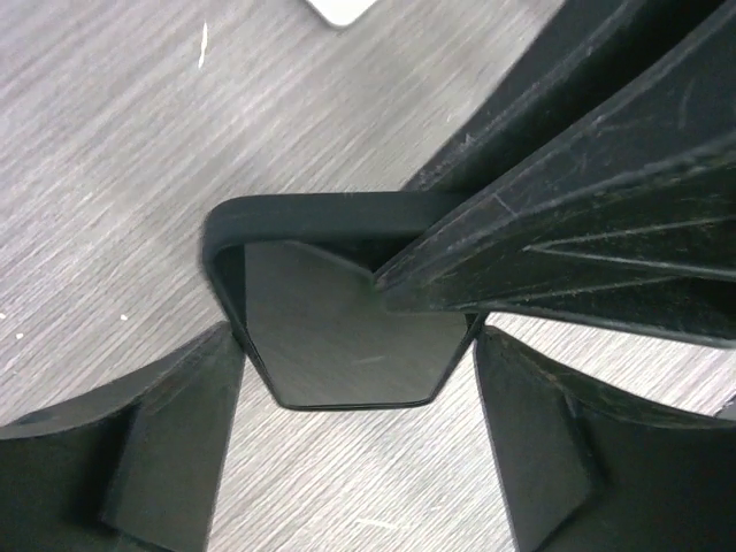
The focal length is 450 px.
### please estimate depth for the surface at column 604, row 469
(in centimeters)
7.3 cm

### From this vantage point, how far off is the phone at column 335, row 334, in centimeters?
13.4 cm

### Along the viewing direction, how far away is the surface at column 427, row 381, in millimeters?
171 mm

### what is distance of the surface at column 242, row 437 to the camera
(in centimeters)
25.4 cm

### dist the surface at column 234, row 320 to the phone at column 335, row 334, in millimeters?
29 mm

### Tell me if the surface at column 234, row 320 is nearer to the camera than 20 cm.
Yes

